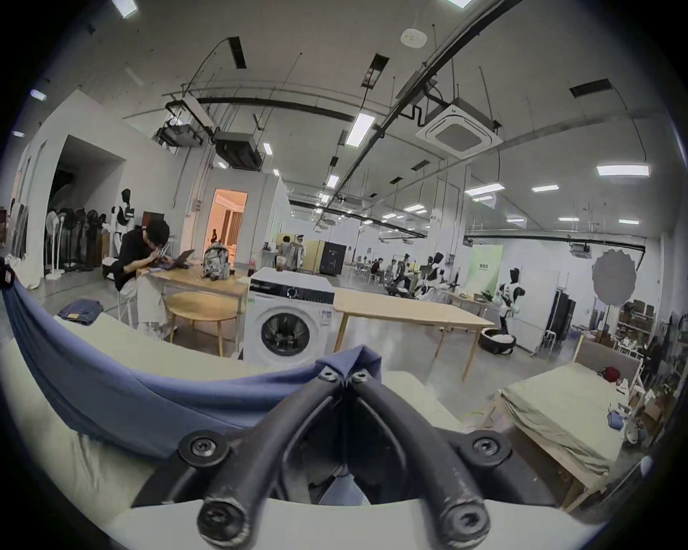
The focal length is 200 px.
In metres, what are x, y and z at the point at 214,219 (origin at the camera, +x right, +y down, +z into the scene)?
(-4.393, -1.892, 5.866)

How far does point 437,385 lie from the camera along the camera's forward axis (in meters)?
1.85

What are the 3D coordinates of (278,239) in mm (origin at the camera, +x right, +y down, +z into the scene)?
(-2414, -1306, 7222)

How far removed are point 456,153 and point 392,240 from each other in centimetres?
534.7

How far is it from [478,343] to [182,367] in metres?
4.21

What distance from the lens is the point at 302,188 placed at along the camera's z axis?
8.64m

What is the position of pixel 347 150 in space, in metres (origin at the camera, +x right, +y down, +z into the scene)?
(0.123, -4.848, 7.025)

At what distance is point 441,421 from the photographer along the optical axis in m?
0.60

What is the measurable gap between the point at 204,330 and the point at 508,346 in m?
4.58

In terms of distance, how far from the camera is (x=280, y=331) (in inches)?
53.83

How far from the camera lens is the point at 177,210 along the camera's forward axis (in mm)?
4326

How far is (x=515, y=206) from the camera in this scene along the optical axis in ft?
19.72

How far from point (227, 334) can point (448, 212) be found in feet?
22.51

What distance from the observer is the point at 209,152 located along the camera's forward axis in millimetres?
4545

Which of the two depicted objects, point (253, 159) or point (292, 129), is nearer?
point (253, 159)

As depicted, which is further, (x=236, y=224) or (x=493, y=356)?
(x=236, y=224)

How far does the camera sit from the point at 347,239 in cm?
828.2

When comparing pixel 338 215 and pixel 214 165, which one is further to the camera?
pixel 338 215

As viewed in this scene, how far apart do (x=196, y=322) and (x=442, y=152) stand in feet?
24.98

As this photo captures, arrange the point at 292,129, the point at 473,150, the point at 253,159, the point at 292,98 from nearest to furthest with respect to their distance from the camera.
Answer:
1. the point at 473,150
2. the point at 292,98
3. the point at 253,159
4. the point at 292,129

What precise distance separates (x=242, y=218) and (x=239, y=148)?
7.032 ft

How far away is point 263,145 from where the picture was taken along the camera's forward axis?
6741mm

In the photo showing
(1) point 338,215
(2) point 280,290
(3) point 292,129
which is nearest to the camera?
(2) point 280,290
